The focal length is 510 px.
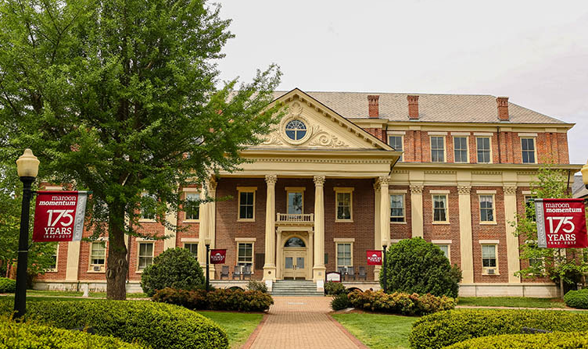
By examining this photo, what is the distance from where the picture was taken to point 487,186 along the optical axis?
39.3 meters

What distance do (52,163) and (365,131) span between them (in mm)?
24326

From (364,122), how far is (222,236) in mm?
14060

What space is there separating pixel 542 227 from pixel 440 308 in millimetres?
10998

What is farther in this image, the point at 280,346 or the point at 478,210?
the point at 478,210

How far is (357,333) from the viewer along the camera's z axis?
15692 millimetres

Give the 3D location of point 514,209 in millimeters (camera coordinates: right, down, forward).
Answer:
(16993, 2707, 38670)

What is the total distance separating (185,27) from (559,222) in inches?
547

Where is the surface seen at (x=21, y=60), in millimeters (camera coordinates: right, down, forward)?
(-8131, -3406, 15431)

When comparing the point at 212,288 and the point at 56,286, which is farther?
the point at 56,286

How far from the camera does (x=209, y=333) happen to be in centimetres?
1079

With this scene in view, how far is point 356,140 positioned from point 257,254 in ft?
36.5

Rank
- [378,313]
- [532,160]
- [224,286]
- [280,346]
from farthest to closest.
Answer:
1. [532,160]
2. [224,286]
3. [378,313]
4. [280,346]

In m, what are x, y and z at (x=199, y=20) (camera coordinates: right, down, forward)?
(-3.46, -5.66, 18.88)

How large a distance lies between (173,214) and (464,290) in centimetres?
2222

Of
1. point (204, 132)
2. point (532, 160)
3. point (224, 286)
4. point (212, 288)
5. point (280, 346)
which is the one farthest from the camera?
point (532, 160)

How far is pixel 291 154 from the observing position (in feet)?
117

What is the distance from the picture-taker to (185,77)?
54.5 ft

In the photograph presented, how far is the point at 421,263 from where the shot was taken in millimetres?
26559

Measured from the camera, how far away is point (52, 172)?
56.9ft

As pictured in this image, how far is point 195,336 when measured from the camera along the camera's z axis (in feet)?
34.1

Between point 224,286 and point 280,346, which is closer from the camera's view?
point 280,346

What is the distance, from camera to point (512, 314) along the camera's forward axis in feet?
35.9
